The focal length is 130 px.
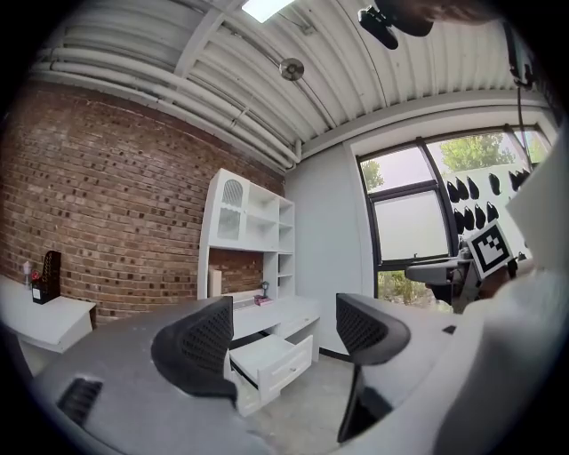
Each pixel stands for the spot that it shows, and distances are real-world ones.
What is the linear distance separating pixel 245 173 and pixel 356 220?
145.4 centimetres

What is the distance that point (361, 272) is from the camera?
1.204 m

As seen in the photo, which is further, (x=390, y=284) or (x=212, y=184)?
(x=390, y=284)

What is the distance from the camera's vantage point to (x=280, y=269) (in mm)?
1681

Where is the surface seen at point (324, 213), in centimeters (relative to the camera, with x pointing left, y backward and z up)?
(-48.9, -161.4, 16.4)

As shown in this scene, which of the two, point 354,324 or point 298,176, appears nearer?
point 354,324

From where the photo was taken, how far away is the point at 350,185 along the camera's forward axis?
4.810 ft

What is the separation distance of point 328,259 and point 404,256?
0.889 meters

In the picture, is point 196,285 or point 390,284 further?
point 390,284

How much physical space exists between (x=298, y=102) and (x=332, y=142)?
0.712 metres

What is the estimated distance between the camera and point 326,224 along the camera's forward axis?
1.559 metres

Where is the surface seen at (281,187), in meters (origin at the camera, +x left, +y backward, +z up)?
(0.051, -2.161, 0.646)

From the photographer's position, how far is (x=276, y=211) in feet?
4.985

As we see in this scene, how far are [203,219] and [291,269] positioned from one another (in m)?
1.117

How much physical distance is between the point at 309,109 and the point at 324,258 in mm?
1877

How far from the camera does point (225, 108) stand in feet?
3.230

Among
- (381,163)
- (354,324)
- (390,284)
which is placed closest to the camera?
(354,324)

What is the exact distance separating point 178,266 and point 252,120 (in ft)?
5.187

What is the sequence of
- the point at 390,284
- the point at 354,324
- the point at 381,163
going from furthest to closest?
1. the point at 381,163
2. the point at 390,284
3. the point at 354,324

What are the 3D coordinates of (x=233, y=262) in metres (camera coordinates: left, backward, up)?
(0.537, -1.337, -0.376)

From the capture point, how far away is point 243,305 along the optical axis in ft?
3.267

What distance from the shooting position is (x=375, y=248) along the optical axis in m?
1.400

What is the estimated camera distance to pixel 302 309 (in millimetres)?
1027
